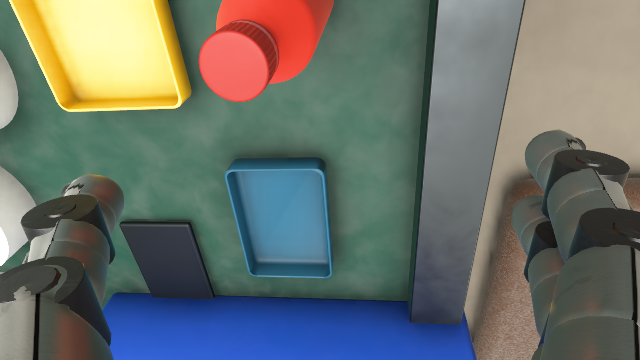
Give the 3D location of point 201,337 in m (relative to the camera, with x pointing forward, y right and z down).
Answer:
(0.464, -0.144, 0.192)

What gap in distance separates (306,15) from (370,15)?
14.4 centimetres

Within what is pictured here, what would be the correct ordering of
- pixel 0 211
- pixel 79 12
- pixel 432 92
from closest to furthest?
pixel 432 92
pixel 79 12
pixel 0 211

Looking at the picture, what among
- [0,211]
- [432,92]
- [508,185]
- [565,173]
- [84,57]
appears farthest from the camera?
[508,185]

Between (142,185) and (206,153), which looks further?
(142,185)

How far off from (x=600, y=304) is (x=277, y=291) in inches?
18.86

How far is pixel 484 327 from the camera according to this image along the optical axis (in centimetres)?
145.2

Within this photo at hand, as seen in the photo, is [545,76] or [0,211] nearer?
[0,211]

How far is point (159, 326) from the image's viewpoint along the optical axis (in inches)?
18.96

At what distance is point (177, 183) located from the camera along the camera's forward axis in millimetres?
422

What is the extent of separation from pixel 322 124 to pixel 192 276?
27.4cm

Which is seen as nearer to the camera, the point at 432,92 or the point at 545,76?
the point at 432,92

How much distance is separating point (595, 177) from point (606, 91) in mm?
1192

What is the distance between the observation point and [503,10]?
266 millimetres

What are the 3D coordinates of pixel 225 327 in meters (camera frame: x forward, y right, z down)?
(0.473, -0.117, 0.183)

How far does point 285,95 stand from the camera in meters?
0.353

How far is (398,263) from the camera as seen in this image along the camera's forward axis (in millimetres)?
455

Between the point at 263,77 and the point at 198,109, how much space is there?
24.5 centimetres

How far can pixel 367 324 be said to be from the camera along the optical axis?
18.17 inches

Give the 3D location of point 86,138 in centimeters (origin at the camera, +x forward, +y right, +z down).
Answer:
(40.2, -24.6, -4.4)

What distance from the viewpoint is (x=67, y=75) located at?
1.165 feet

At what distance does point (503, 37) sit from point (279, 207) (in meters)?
0.265

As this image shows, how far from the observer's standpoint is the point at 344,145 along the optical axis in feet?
1.232
